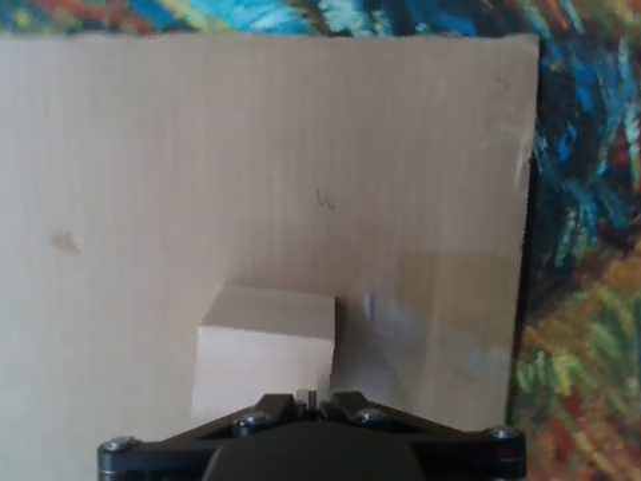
By my estimate, the surface at [15, 448] is 34.4 centimeters from the camera.
In camera coordinates, the surface at [267, 179] has a depth of 30.6 centimeters.
From the lens, the surface at [465, 135] is about 30.0 centimeters away.
